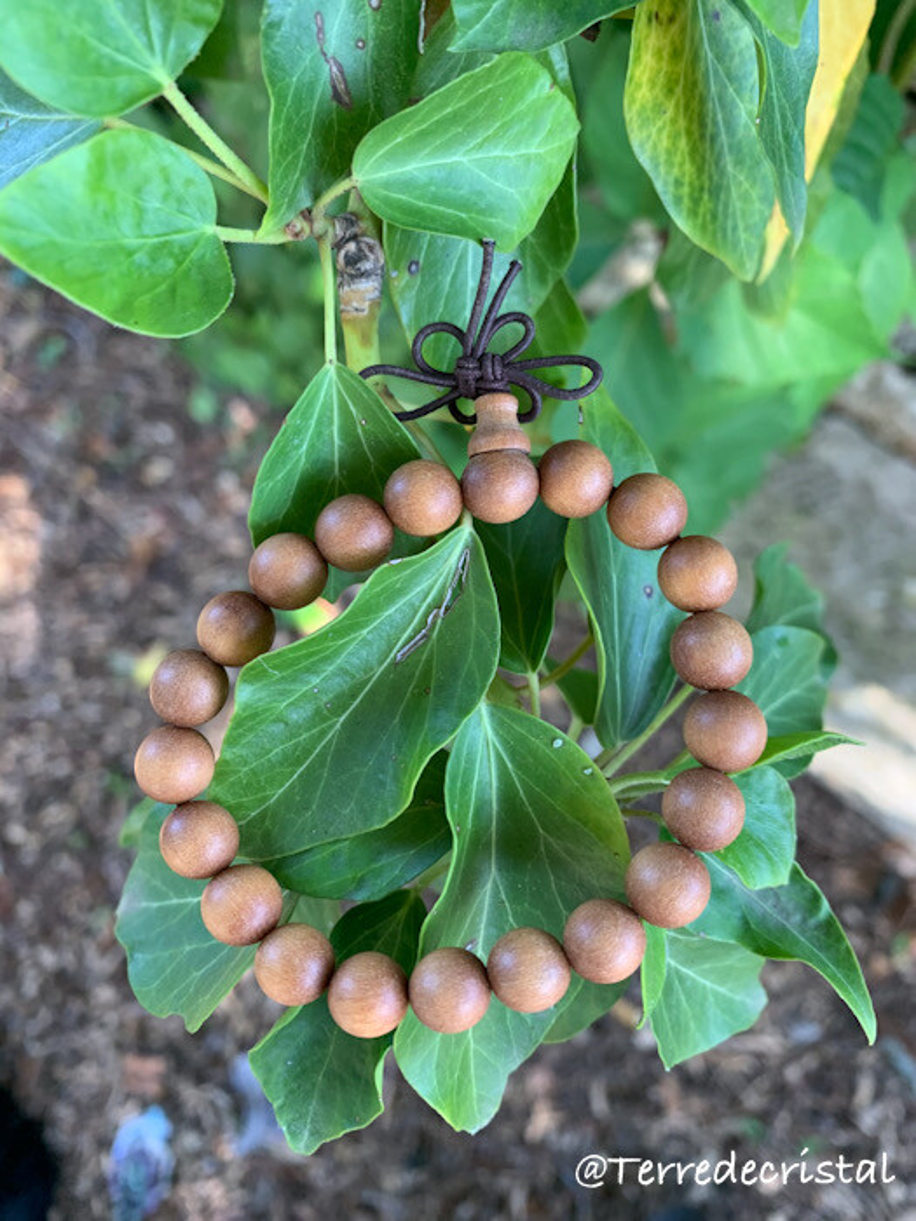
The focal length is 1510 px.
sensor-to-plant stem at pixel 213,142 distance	189mm
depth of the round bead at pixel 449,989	185mm
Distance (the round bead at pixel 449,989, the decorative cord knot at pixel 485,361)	80mm
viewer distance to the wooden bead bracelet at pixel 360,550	194mm
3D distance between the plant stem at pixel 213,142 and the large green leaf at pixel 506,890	103mm
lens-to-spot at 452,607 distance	193mm
